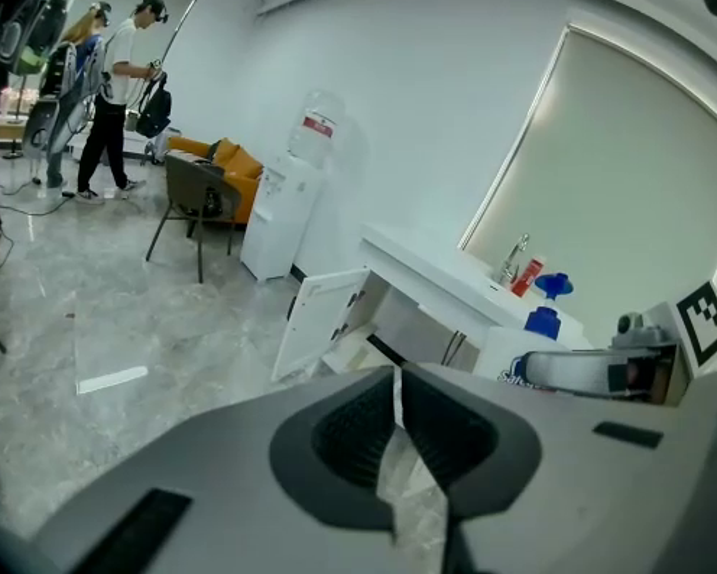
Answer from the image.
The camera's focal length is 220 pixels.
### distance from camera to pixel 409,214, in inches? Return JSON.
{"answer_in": 46.5}

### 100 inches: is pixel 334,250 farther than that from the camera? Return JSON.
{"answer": false}

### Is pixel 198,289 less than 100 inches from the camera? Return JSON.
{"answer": true}

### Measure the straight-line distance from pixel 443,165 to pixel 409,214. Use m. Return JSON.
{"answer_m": 0.342}

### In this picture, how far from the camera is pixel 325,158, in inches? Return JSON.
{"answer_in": 55.9}

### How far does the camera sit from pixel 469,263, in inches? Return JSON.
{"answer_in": 37.5}

